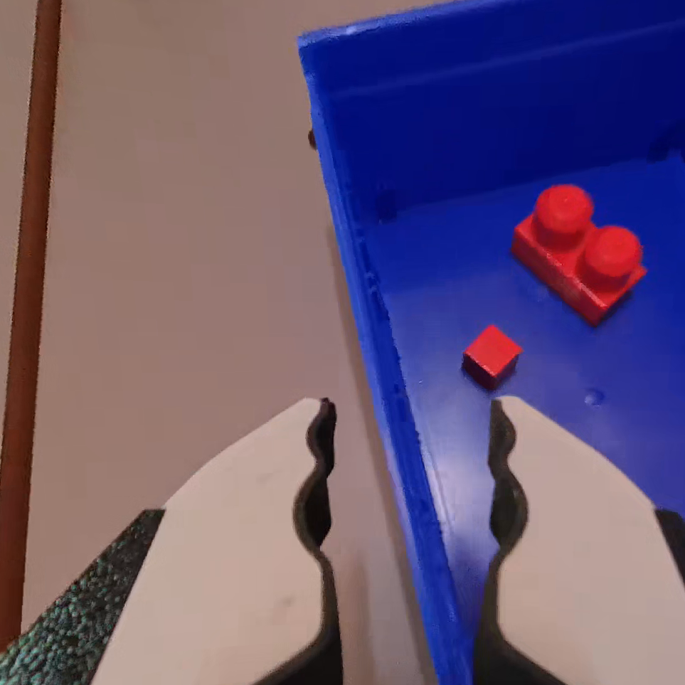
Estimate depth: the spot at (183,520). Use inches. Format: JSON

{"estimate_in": 3.5}

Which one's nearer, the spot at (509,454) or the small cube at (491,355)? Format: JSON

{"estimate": "spot at (509,454)"}

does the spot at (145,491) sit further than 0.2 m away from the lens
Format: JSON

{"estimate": true}

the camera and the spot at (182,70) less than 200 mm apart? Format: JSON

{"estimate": false}

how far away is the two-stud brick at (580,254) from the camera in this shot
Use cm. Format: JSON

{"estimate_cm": 29.0}

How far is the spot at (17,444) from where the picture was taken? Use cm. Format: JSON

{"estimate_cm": 31.2}

